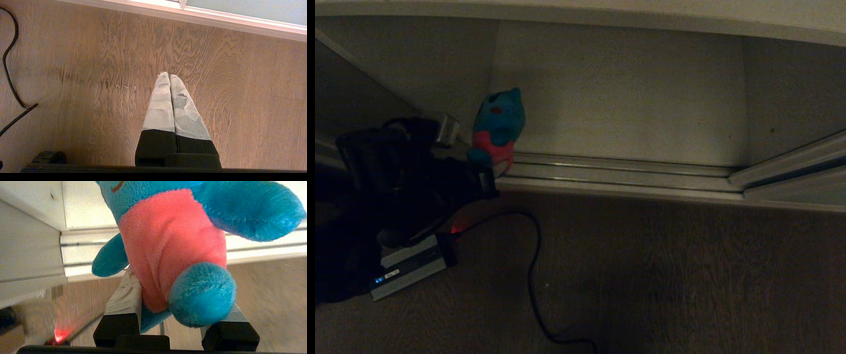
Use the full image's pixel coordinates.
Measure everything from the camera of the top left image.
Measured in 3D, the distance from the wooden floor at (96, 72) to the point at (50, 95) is 18.5 cm.
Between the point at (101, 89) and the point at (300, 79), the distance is 74.2 cm.
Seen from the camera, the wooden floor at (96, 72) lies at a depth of 55.8 cm.
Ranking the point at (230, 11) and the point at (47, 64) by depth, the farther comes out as the point at (47, 64).
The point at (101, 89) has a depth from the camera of 56.1 cm.
